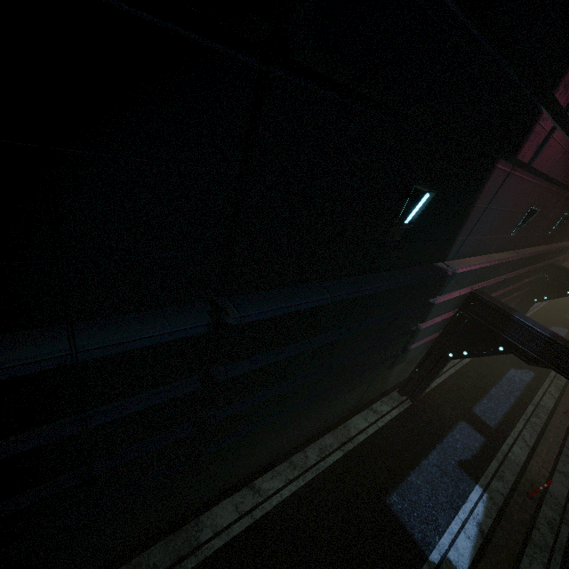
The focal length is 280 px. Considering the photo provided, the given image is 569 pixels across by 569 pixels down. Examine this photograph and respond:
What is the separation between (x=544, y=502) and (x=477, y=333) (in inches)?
231

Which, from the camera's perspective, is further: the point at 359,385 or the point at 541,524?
the point at 541,524

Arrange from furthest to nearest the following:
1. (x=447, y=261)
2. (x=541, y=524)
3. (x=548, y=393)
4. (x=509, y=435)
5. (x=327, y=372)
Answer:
(x=548, y=393), (x=509, y=435), (x=541, y=524), (x=447, y=261), (x=327, y=372)

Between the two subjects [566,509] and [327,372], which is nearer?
[327,372]

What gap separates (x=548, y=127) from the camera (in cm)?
503

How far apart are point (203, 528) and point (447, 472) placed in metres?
7.43

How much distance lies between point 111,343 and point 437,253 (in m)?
6.03

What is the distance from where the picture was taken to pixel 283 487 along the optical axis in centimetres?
729

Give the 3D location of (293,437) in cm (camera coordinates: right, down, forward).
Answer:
(25, 410, 761)

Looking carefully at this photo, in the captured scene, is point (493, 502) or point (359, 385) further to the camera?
point (493, 502)

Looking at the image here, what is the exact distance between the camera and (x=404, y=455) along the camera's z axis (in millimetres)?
9008

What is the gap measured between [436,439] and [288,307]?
378 inches

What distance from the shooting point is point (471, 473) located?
9.13m

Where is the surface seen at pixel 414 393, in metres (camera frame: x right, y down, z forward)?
(4.98, 4.16, 10.87)

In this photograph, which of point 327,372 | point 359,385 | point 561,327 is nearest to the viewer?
point 327,372

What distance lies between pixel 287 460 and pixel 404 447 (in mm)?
4047

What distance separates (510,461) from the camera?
9.94 metres

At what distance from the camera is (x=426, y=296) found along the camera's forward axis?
21.4ft

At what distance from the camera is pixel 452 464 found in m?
9.22

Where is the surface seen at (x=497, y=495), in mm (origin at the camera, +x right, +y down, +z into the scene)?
(6543, 6488, 8742)

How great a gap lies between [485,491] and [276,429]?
7757 millimetres

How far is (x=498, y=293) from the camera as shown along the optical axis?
477 inches

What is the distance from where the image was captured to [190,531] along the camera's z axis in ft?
20.0
